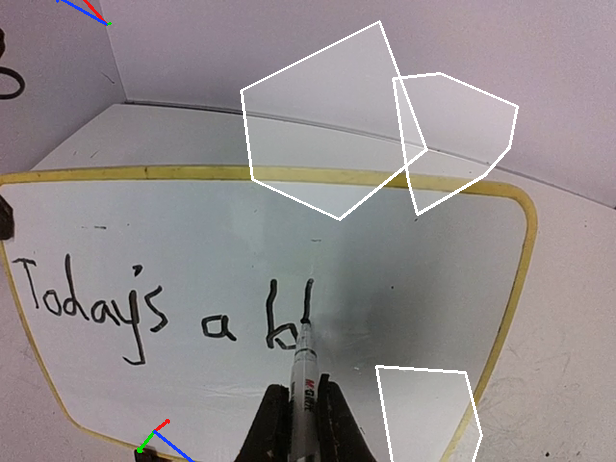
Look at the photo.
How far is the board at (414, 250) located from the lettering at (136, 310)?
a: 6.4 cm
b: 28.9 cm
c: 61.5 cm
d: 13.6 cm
d
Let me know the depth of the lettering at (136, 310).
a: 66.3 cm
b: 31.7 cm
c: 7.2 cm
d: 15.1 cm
d
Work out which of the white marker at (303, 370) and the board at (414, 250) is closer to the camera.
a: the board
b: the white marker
b
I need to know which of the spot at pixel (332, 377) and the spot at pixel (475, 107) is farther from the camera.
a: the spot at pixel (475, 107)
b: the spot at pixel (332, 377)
a
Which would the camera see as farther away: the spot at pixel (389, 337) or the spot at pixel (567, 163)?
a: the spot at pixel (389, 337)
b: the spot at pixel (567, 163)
b
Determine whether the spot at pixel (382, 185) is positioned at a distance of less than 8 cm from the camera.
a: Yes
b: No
b
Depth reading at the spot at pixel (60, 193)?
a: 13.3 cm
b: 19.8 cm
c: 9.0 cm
a
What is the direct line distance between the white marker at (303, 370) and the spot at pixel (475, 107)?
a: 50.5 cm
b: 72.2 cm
a
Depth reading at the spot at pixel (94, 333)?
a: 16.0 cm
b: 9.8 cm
a
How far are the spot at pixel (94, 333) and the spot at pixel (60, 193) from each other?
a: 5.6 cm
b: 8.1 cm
b
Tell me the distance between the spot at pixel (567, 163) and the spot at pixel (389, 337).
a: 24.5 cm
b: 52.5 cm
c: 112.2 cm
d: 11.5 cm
b
